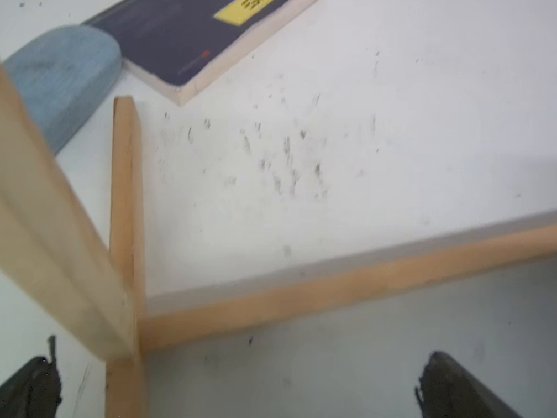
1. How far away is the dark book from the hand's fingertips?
26 centimeters away.
